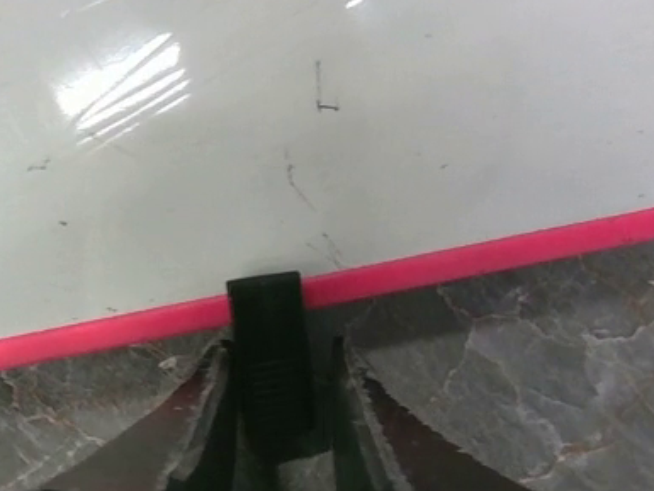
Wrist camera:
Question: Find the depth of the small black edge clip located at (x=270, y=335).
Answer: Around 131 mm

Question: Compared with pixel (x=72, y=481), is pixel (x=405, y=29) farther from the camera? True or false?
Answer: True

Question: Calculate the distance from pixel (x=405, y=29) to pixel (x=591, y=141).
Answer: Around 38 mm

